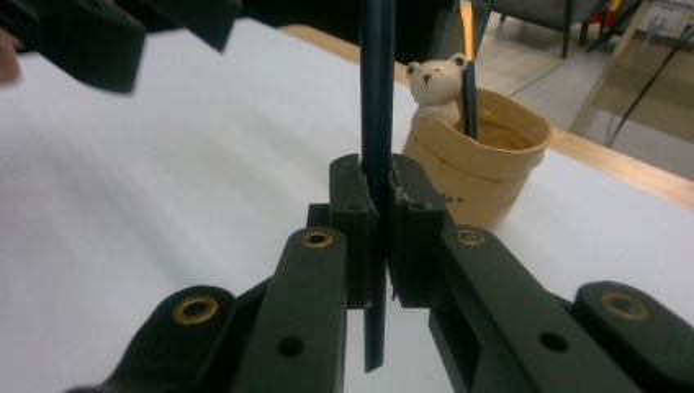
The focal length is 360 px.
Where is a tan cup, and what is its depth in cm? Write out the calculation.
Pixel: (478, 169)
Edges: (419, 119), (523, 185)
Span in pixels = √((523 − 419)² + (185 − 119)²) = 123 px
Actual span ≈ 6.9 cm
Distance from the camera = focal length × actual span ÷ span in pixels = 360 × 6.9 ÷ 123 = 20.2 cm
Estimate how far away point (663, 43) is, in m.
1.100
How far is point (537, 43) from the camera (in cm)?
306.4
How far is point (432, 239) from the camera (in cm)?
8.0
